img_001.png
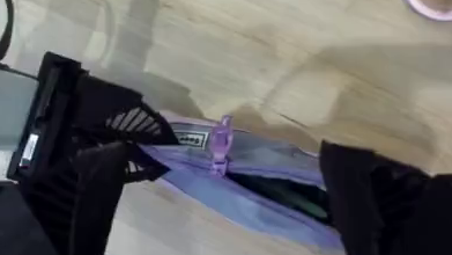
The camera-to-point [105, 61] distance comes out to 18 inches.
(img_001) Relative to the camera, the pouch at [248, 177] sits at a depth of 14 inches.
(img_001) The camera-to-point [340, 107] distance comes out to 17 inches.
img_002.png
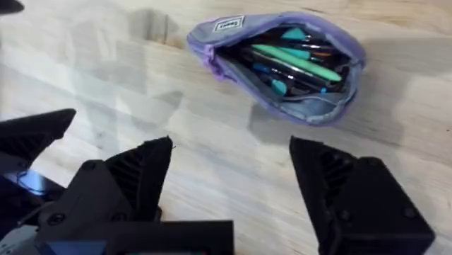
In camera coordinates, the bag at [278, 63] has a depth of 12 inches.
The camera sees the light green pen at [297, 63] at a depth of 12 inches.
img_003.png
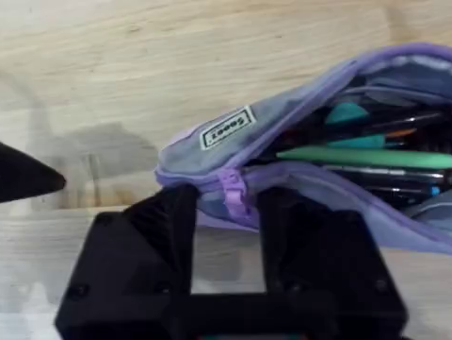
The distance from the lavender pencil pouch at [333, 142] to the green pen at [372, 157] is 1 inch.
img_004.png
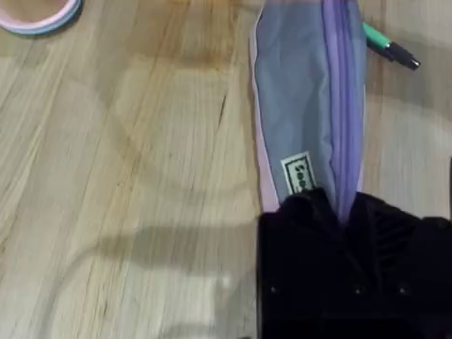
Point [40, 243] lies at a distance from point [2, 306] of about 2 inches.
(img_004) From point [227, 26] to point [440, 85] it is 8 inches.
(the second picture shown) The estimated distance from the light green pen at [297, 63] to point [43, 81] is 21 inches.
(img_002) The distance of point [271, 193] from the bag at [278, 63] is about 8 inches.
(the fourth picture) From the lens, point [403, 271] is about 4 inches away.
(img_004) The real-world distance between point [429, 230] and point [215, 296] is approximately 7 inches.
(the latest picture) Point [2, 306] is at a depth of 10 inches.
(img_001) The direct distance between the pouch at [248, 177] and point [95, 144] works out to 5 inches.
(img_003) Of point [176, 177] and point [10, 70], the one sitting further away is point [10, 70].
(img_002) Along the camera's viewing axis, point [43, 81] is 21 inches out.
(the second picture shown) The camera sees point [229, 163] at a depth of 16 inches.
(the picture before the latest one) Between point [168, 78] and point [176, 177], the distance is 4 inches.
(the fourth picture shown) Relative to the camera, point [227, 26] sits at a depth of 12 inches.
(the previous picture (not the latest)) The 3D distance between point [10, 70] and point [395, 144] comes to 13 inches.
